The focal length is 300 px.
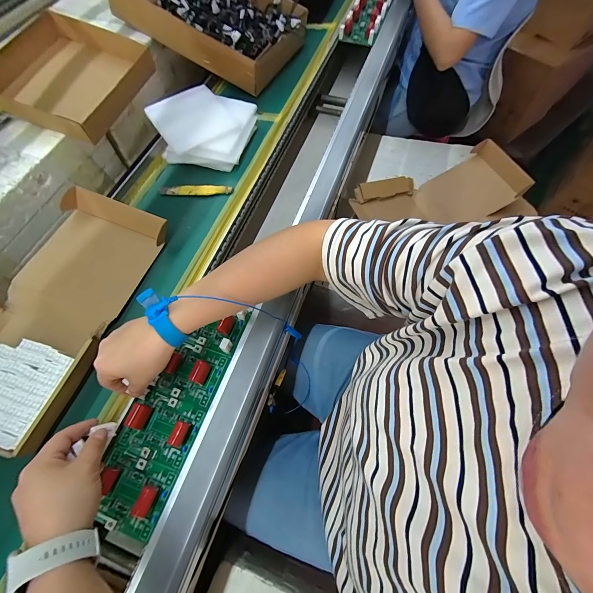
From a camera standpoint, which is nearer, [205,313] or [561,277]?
[561,277]

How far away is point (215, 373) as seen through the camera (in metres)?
0.41

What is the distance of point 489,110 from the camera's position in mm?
956

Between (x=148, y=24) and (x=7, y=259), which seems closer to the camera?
(x=7, y=259)

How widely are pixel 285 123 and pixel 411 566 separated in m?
0.68

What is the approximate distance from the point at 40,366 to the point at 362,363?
1.300ft

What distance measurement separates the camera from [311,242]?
346 millimetres

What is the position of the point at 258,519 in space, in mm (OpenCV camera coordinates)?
(-62, 365, 492)

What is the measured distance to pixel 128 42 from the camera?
55.8 centimetres

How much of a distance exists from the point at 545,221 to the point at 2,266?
0.72 meters

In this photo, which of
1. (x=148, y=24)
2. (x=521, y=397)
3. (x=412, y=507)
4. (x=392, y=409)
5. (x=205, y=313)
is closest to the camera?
(x=521, y=397)

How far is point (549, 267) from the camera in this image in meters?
0.20

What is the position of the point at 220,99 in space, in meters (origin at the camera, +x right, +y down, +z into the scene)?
(-0.143, -0.371, 0.566)

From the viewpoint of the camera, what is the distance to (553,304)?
19.4 centimetres

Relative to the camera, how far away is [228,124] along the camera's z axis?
1.788ft

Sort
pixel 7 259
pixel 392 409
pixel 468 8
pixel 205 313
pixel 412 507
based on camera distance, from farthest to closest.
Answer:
pixel 468 8, pixel 7 259, pixel 205 313, pixel 392 409, pixel 412 507

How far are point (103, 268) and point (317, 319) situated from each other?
0.41 m

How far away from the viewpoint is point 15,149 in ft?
1.69

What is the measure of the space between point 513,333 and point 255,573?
558 mm

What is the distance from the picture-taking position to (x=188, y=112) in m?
0.55

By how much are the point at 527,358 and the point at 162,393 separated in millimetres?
395

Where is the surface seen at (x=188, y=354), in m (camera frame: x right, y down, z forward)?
(-0.150, 0.081, 0.417)

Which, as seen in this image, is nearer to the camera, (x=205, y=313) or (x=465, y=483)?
(x=465, y=483)
